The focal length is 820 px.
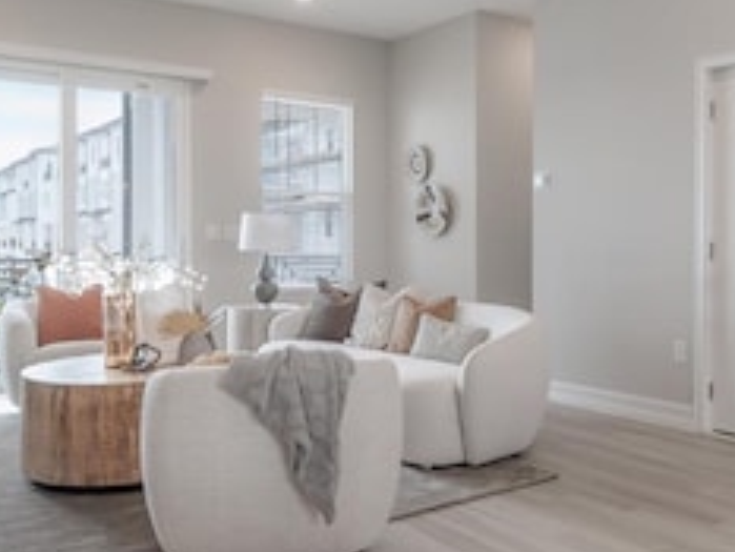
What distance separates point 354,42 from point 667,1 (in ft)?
11.4

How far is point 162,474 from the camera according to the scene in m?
2.59

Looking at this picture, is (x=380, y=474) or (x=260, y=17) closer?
(x=380, y=474)

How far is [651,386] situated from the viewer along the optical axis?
4.79 metres

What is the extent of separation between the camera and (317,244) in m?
7.54

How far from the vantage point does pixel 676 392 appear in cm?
463

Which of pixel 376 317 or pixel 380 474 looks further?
pixel 376 317

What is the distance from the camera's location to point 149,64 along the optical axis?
255 inches

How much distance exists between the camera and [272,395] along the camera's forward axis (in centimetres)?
256

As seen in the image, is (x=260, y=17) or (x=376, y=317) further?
(x=260, y=17)

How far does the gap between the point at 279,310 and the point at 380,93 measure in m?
2.83

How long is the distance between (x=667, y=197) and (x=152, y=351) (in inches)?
116

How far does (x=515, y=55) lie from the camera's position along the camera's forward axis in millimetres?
6830

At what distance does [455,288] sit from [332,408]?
4.34m

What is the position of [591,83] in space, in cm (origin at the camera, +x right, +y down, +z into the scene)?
(147, -125, 513)

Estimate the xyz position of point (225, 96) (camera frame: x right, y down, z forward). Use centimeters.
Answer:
(-110, -147, 682)

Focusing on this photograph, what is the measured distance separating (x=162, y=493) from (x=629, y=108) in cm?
359

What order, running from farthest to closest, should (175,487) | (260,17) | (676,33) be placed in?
(260,17) → (676,33) → (175,487)

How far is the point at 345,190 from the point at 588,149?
285 centimetres

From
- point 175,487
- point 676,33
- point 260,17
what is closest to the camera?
point 175,487

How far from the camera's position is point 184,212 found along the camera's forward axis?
262 inches

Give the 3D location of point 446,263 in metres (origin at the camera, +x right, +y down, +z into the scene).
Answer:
(0.72, -0.12, 7.00)

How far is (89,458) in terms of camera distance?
12.2 ft
